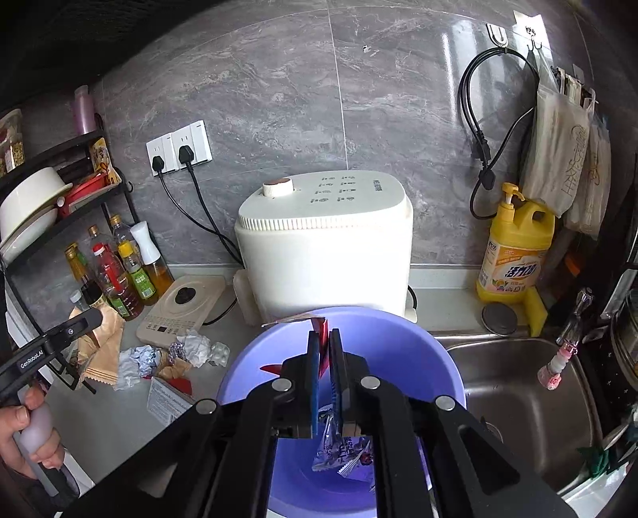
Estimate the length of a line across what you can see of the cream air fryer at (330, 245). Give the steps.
Actual size ≈ 17.8 cm
Edges: (241, 250), (411, 241)
Apparent size = √((411 − 241)² + (250 − 241)²) = 170 px
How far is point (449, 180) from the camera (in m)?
0.37
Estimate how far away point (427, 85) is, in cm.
27.9
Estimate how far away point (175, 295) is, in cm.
52.9
